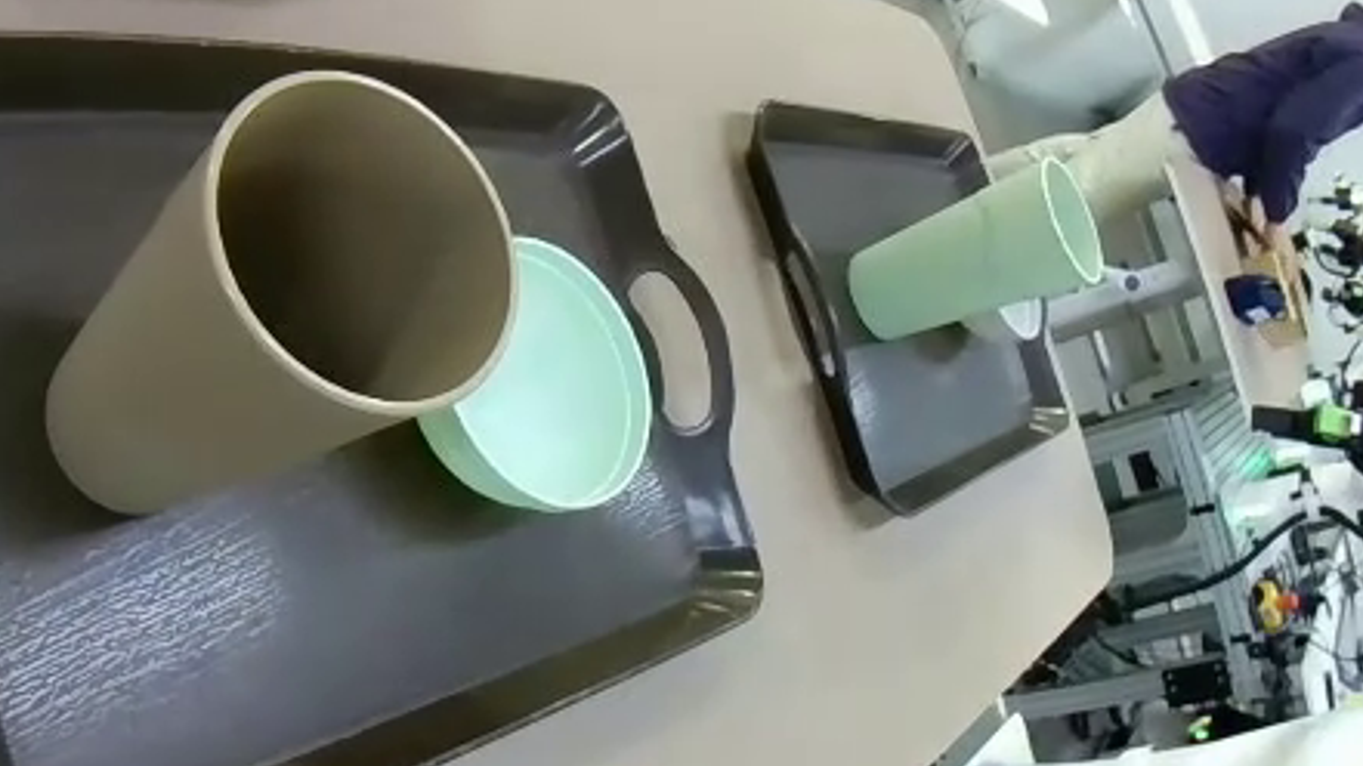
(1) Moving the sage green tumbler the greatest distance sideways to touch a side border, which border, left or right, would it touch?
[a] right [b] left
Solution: b
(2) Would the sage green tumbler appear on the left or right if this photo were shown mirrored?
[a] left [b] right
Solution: a
